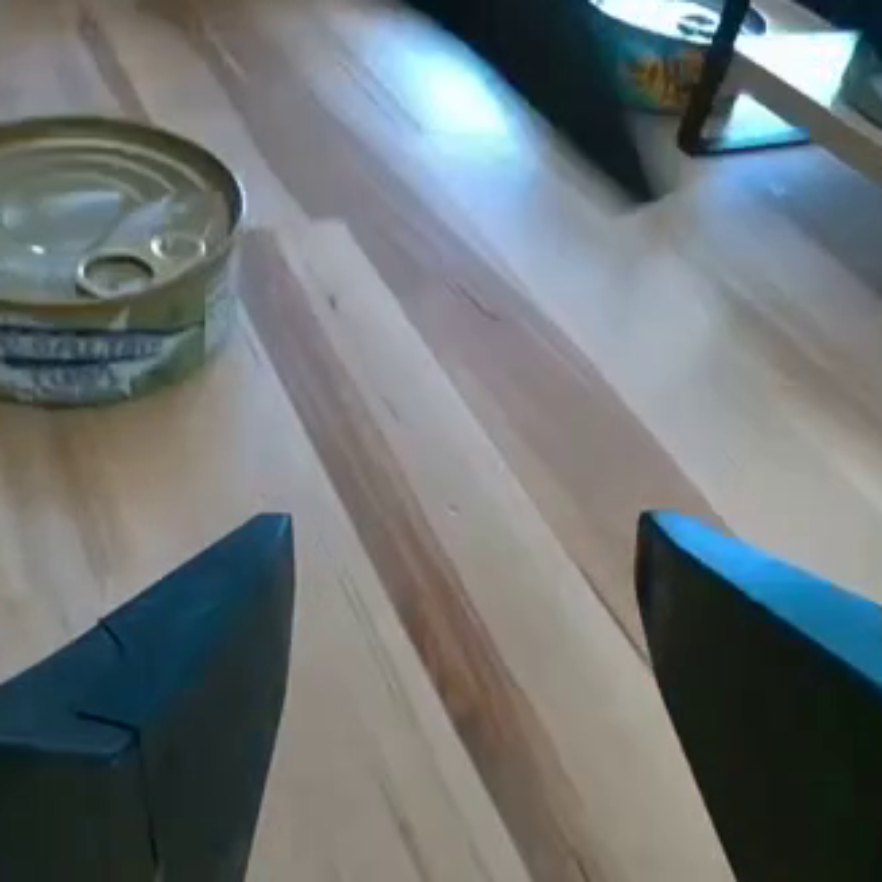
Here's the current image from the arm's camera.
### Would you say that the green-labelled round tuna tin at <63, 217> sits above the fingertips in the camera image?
Yes.

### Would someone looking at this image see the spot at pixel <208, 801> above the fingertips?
No.

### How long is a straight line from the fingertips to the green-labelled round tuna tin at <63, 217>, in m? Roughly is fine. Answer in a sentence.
Distance is 0.16 metres.

